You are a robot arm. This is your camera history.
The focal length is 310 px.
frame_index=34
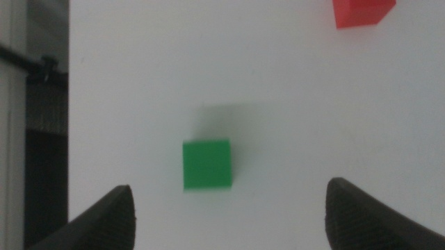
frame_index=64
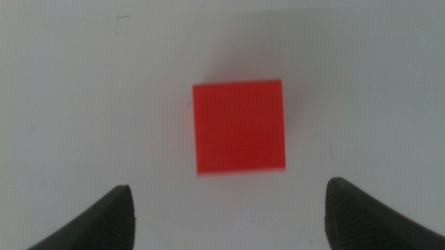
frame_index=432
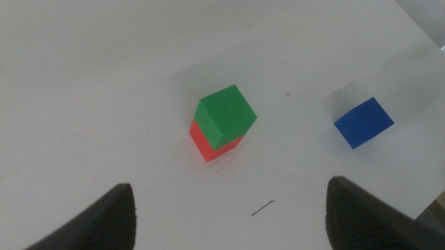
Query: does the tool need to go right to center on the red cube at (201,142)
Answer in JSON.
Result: {"result": false}
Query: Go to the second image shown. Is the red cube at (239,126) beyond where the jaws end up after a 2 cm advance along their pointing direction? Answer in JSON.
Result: {"result": true}
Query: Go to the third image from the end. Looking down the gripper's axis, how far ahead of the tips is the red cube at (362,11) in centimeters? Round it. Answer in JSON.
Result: {"result_cm": 27}
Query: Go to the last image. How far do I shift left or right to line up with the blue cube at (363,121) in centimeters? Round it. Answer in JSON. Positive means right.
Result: {"right_cm": 20}
